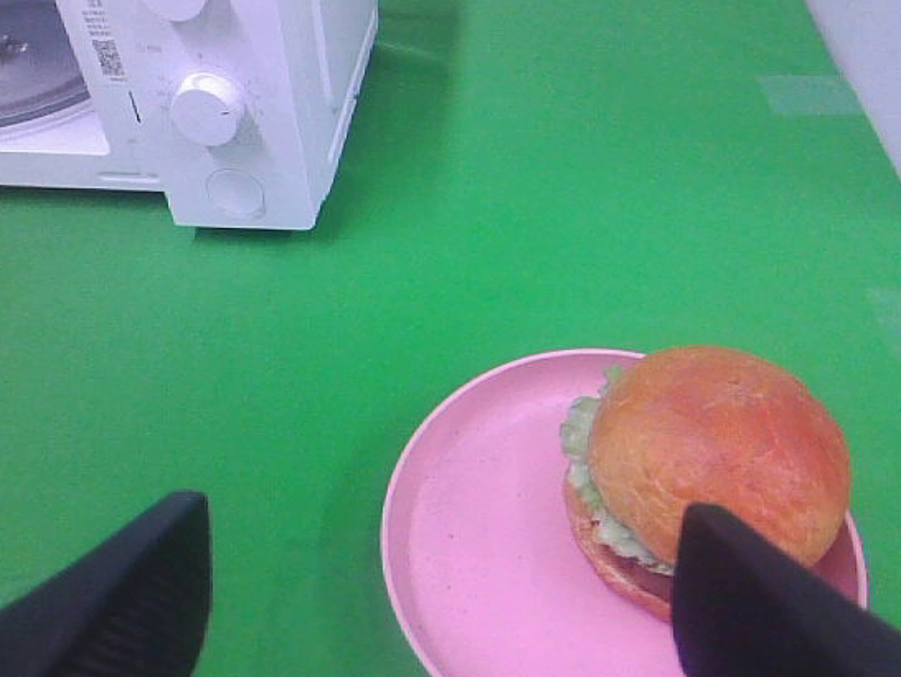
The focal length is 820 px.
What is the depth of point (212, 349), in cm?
48.5
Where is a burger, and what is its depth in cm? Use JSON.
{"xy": [710, 453], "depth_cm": 30.3}
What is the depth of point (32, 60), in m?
0.602
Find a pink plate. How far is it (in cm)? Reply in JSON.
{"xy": [484, 570], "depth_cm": 38.2}
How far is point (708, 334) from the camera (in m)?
0.480
